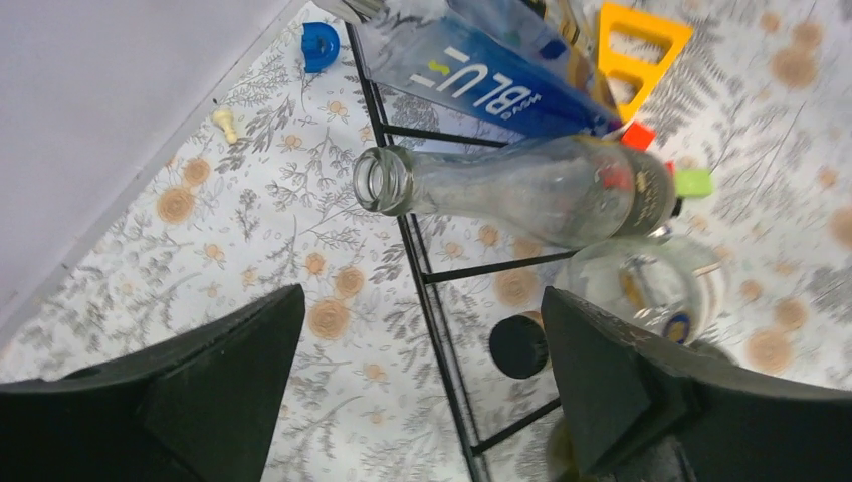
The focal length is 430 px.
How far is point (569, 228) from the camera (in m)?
0.281
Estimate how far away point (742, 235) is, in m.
0.413
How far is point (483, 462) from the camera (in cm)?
38.8
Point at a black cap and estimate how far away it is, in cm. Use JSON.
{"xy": [515, 341], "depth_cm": 19.7}
